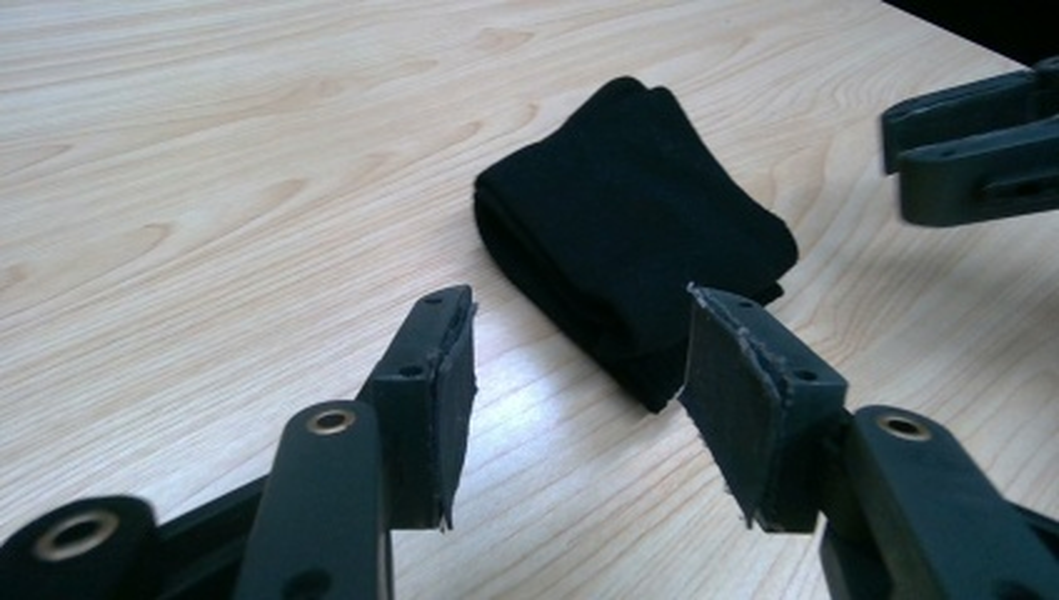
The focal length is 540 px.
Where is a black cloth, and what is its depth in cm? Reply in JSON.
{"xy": [615, 218], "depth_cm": 17.0}
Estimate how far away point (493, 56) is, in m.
0.29
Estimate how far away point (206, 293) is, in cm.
17.6
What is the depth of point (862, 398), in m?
0.18
